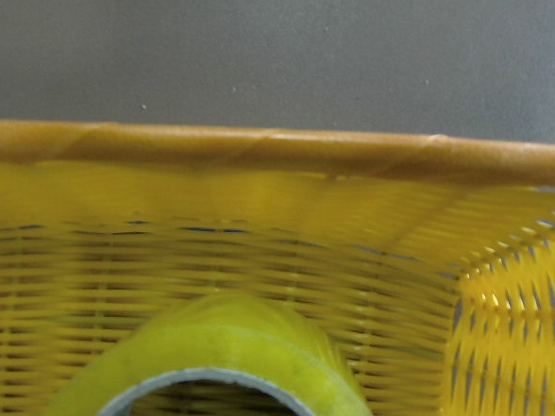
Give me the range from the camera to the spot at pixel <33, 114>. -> It's about 7.2 in away.
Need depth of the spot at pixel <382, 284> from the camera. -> I'd say 6.7 in.
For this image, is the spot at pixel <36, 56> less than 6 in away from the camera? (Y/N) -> N.
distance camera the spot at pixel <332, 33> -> Depth: 7.2 in.
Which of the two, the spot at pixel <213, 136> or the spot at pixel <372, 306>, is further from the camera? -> That's the spot at pixel <372, 306>.
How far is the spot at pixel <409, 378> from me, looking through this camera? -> The spot at pixel <409, 378> sits about 6.7 in away.
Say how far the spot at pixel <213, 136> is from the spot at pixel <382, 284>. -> ~3.7 in
